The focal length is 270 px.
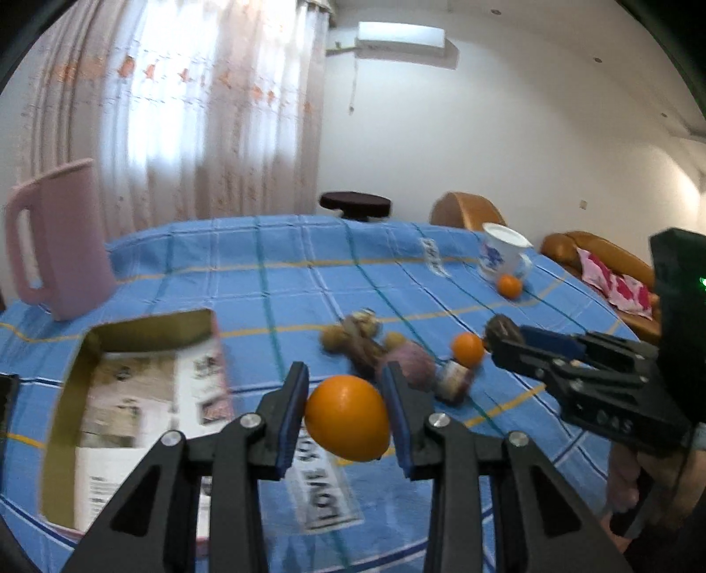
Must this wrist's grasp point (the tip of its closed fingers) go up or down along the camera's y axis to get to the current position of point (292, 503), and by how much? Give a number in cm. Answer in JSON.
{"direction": "down", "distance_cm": 9.3}

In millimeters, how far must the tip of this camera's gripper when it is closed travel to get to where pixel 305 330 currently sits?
166

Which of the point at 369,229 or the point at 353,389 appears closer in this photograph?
the point at 353,389

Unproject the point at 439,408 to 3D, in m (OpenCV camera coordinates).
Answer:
(0.083, 0.094, 0.213)

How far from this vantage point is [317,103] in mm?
1972

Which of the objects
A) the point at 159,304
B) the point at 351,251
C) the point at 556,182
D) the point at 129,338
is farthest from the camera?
the point at 556,182

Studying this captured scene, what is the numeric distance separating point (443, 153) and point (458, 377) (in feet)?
8.38

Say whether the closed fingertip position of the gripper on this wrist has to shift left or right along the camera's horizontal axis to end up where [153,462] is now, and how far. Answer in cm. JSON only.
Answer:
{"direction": "left", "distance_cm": 5.4}

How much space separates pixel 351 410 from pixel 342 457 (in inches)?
0.94

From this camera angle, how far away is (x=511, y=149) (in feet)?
6.40

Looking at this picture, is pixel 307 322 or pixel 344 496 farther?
pixel 307 322

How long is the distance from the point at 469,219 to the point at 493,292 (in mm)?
1043

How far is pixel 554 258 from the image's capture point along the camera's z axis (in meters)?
1.97

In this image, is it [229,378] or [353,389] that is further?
[229,378]

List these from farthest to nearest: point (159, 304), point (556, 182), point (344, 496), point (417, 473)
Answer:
point (556, 182) → point (159, 304) → point (344, 496) → point (417, 473)

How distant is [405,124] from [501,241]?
2.29 metres

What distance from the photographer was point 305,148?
2078mm

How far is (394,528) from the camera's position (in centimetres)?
12.2

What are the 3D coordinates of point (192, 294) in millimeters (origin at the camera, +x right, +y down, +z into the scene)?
(-209, -9, 327)

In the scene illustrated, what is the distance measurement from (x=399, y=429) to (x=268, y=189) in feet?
6.57

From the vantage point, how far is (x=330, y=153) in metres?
2.34

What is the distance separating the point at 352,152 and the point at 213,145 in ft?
5.11

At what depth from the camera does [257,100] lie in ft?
4.24

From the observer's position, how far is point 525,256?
41.6 cm

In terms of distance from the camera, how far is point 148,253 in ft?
1.20

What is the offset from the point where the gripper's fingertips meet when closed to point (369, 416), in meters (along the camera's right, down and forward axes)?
(0.010, 0.011, -0.031)

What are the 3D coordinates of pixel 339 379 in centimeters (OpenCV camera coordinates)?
(-0.2, 3.3, 11.0)
